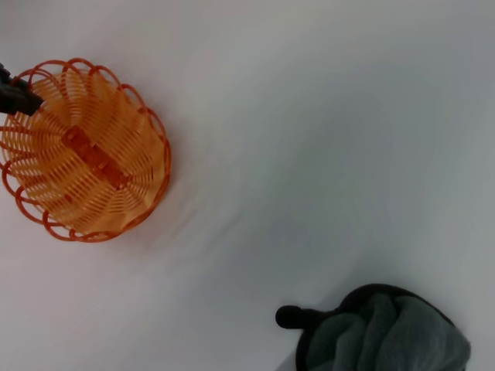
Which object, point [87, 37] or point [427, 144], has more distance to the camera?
Point [87, 37]
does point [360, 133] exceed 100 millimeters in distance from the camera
Yes
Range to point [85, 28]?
335 millimeters
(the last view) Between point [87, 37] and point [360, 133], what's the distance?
196 millimeters
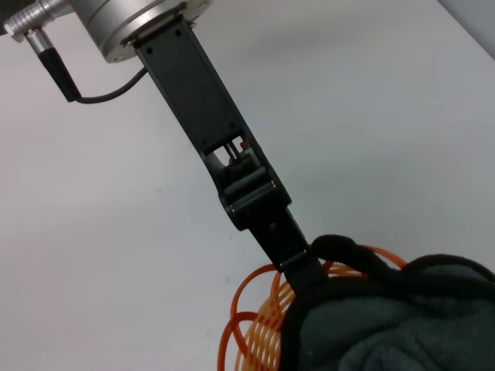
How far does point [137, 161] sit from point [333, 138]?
165 millimeters
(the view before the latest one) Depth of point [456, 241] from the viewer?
267 millimeters
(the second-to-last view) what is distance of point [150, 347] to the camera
273 millimeters
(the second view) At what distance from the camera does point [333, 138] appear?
404 millimeters
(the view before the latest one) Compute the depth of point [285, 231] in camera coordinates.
272 millimeters
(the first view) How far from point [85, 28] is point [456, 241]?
273 millimeters
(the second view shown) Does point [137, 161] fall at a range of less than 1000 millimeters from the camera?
Yes
